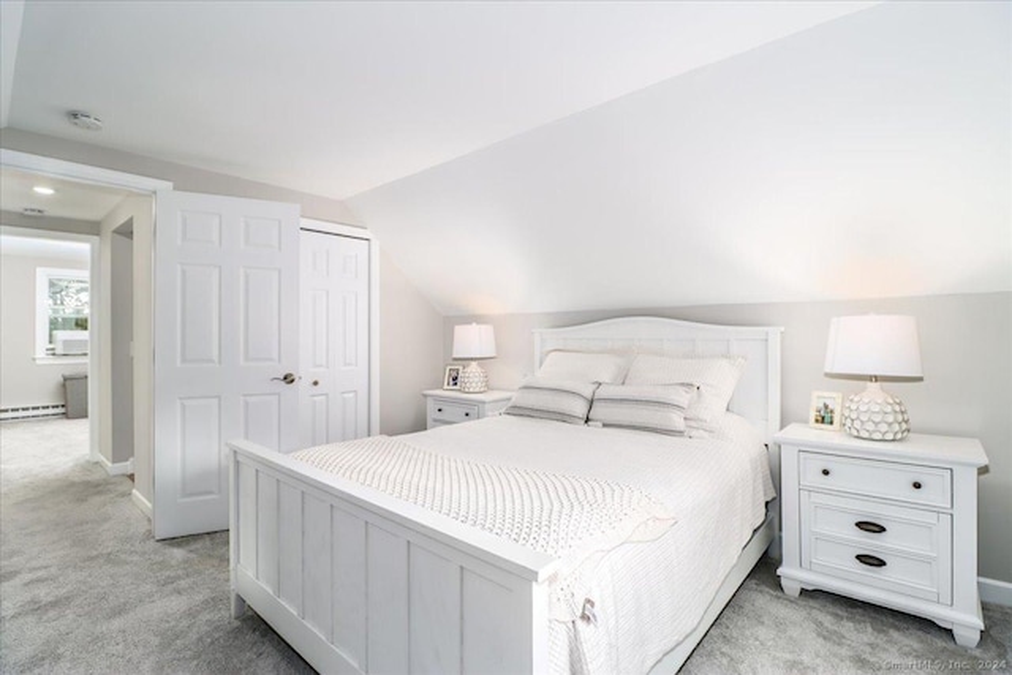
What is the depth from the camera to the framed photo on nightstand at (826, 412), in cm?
246.6
